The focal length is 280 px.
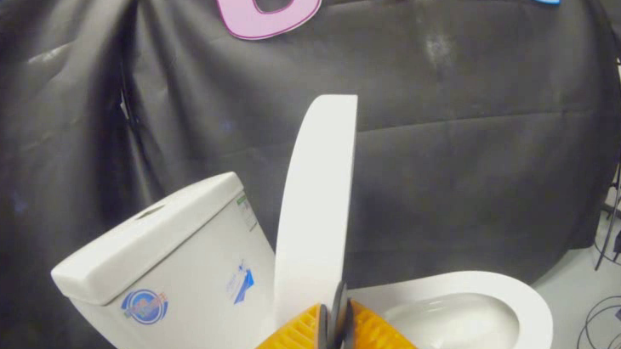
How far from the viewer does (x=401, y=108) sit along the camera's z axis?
61.7 cm

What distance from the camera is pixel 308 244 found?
0.436ft

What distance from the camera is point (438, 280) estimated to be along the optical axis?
41.4 cm

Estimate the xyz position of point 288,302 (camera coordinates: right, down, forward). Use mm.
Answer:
(-12, 74, 127)

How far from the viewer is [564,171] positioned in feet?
1.78

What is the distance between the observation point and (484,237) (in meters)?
0.64

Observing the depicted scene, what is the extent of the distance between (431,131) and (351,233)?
0.36 metres

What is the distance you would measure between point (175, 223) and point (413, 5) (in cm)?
71.8

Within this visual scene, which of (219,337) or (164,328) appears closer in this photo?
(164,328)

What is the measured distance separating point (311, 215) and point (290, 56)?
612 millimetres

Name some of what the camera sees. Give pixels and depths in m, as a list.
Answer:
- tank (170, 258): 0.255 m

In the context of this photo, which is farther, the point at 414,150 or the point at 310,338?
the point at 414,150

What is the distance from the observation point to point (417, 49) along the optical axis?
570 millimetres

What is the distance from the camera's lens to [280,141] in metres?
0.69

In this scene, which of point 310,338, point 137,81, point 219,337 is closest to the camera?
point 310,338

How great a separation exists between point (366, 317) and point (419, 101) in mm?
609

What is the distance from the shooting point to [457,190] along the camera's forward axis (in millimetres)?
633

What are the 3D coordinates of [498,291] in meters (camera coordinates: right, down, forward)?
(0.308, 0.214, 0.341)
